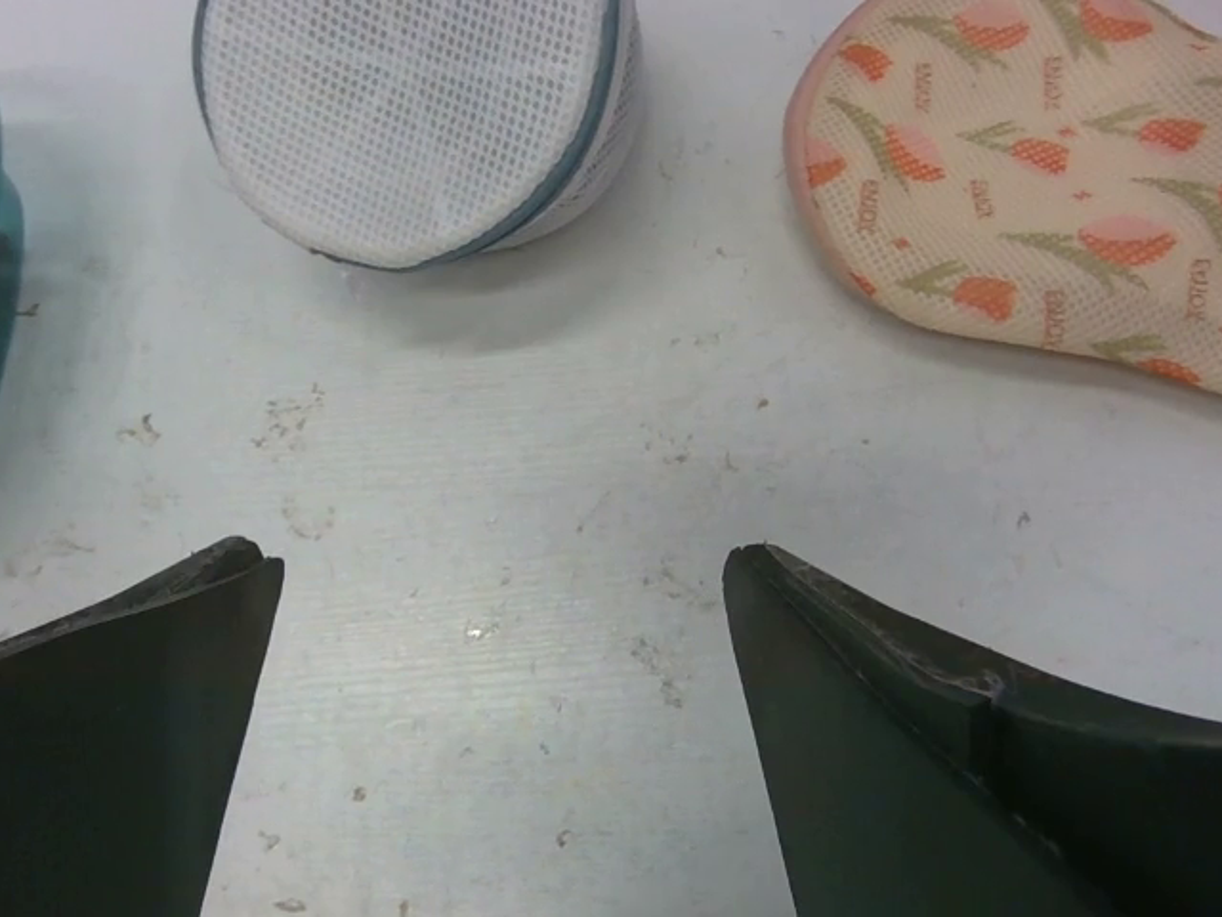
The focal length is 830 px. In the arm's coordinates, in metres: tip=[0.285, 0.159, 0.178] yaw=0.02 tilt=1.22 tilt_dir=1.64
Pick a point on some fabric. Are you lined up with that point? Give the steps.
Fabric: pixel (1056, 153)
Where the gripper would land, going straight down: (563, 661)
Gap right in the image ≈ 0.203 m
Gap up in the image ≈ 0.192 m
Image right, in the arm's axes = (cos(yaw), sin(yaw)) = (cos(0.02), sin(0.02)) = (1.000, 0.020)
Image up, in the arm's axes = (-sin(yaw), cos(yaw)) = (-0.020, 1.000)
Move = gap right × image right + gap up × image up = 0.203 × (1.000, 0.020) + 0.192 × (-0.020, 1.000) = (0.199, 0.196) m
Goal = tip + move = (0.285, 0.159) + (0.199, 0.196) = (0.484, 0.355) m
Distance to move = √(0.199² + 0.196²) = 0.279 m
Lined up (within 0.02 m)? 0.279 ≥ 0.02, so no
